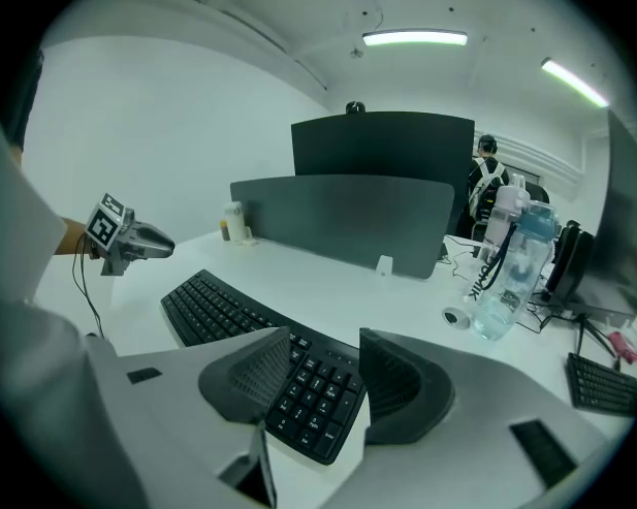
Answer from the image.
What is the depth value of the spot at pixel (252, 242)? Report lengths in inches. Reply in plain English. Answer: In this image, the depth of the spot at pixel (252, 242) is roughly 24.3 inches.
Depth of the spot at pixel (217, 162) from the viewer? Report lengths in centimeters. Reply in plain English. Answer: From where the picture was taken, the spot at pixel (217, 162) is about 134.4 centimeters away.
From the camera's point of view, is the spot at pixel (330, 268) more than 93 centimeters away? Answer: no
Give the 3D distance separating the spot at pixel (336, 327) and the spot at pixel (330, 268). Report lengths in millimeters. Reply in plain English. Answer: The direct distance between the spot at pixel (336, 327) and the spot at pixel (330, 268) works out to 209 millimeters.
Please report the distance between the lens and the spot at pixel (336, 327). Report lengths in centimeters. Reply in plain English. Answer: The z-distance from the camera to the spot at pixel (336, 327) is 26.7 centimeters.
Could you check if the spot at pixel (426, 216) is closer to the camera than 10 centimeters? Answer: no
